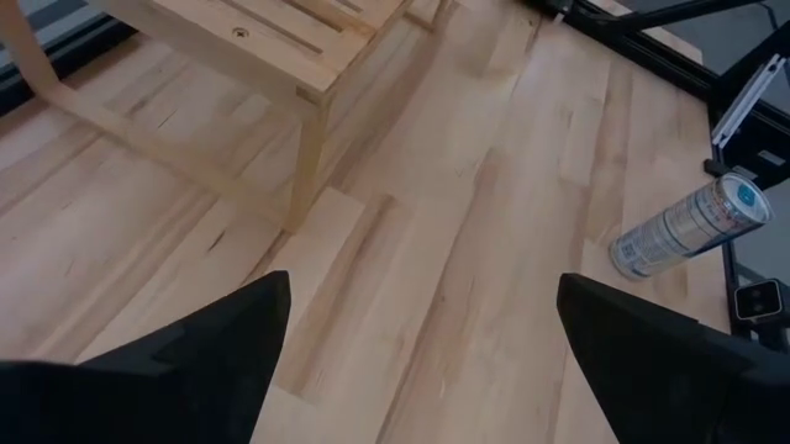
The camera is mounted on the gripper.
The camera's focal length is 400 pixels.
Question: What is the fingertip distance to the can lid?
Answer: 38.3 centimetres

